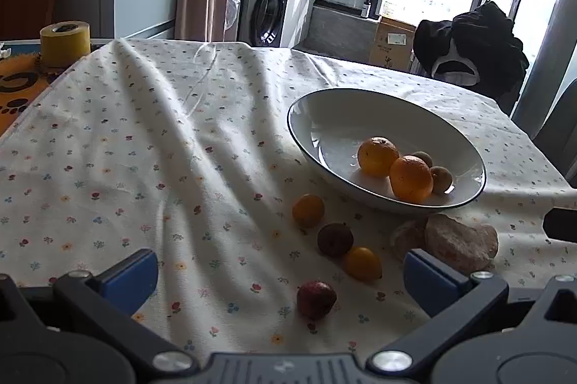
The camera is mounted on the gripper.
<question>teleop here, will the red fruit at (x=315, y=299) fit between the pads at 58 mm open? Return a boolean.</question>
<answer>true</answer>
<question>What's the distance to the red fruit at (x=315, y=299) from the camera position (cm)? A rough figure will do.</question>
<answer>The red fruit at (x=315, y=299) appears at a camera distance of 21 cm.</answer>
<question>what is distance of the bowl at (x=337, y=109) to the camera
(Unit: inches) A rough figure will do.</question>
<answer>Looking through the camera, the bowl at (x=337, y=109) is about 16 in away.</answer>
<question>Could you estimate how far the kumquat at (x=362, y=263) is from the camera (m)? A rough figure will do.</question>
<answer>From the lens, the kumquat at (x=362, y=263) is about 0.24 m away.</answer>
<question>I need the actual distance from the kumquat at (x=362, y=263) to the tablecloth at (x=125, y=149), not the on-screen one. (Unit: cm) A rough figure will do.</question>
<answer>Going straight from the kumquat at (x=362, y=263) to the tablecloth at (x=125, y=149) covers 23 cm.</answer>
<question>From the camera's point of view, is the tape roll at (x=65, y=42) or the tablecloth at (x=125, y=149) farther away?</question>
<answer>As for the tablecloth at (x=125, y=149) and the tape roll at (x=65, y=42), the farther away is the tape roll.</answer>
